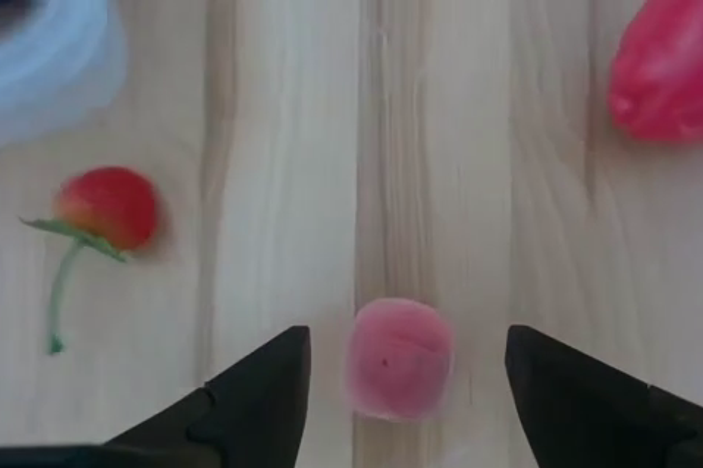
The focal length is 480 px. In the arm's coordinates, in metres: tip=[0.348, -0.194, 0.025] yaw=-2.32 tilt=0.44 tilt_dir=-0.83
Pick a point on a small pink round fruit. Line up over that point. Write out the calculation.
Small pink round fruit: pixel (399, 364)
Where the gripper would land: (409, 348)
Error right in the image ≈ -0.003 m
Error up in the image ≈ -0.004 m
Image right, in the arm's axes = (cos(yaw), sin(yaw)) = (cos(-2.32), sin(-2.32)) = (-0.681, -0.732)
Image up, in the arm's axes = (-sin(yaw), cos(yaw)) = (0.732, -0.681)
Move = error right · image right + error up · image up = -0.003 · (-0.681, -0.732) + (-0.004) · (0.732, -0.681) = (-0.001, 0.005) m
Goal = tip + move = (0.348, -0.194) + (-0.001, 0.005) = (0.347, -0.189) m
Distance to move = √((-0.001)² + 0.005²) = 0.005 m
Lined up to begin with (within 0.02 m)? 0.005 < 0.02, so yes
